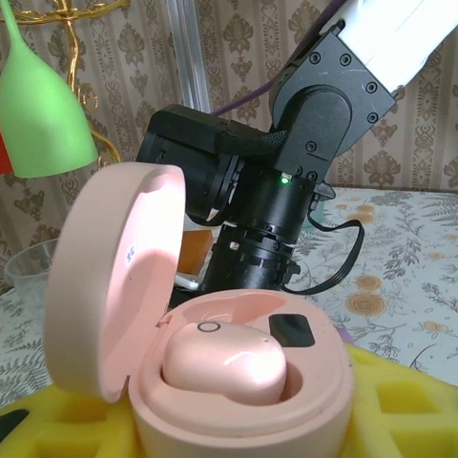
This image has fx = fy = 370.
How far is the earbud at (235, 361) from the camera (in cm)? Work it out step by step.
True size: about 2.0 cm
Endpoints: (166, 346), (286, 373)
Apparent size = sqrt((286 - 166)^2 + (373 - 346)^2) = 123 px
Depth = focal length * true size / apparent size = 370 * 2.0 / 123 = 6.0 cm
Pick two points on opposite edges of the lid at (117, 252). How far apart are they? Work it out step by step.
True size: about 3.6 cm
Endpoints: (82, 394), (140, 163)
Apparent size = sqrt((140 - 82)^2 + (394 - 163)^2) = 238 px
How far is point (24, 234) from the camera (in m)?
0.537
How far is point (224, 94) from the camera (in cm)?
81.2
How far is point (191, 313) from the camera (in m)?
0.083
